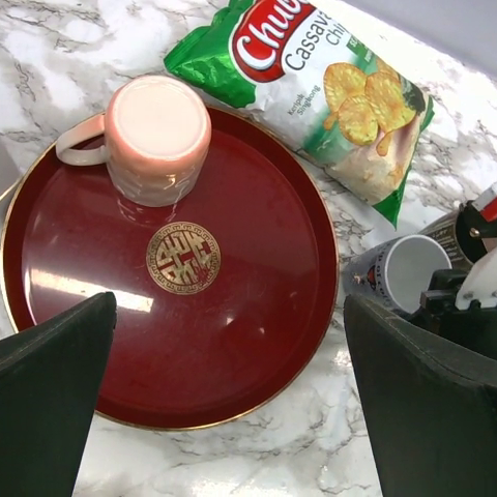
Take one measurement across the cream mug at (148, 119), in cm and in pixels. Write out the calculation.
Physical span: about 10.4 cm
Edges: (113, 183), (172, 79)
Apparent span = sqrt((172 - 113)^2 + (183 - 79)^2) = 120 px
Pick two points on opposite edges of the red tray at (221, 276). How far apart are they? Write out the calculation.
Physical span: about 29.8 cm
Edges: (11, 315), (334, 237)
Apparent span = sqrt((334 - 11)^2 + (315 - 237)^2) = 332 px
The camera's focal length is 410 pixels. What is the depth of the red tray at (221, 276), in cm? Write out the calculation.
Distance from the camera = focal length * physical span / apparent span = 410 * 29.8 / 332 = 36.8 cm
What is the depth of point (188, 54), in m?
0.367
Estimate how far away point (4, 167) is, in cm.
30.1
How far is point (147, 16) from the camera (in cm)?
43.2
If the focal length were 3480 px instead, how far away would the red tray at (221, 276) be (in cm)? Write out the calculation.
Distance from the camera = focal length * physical span / apparent span = 3480 * 29.8 / 332 = 312.4 cm
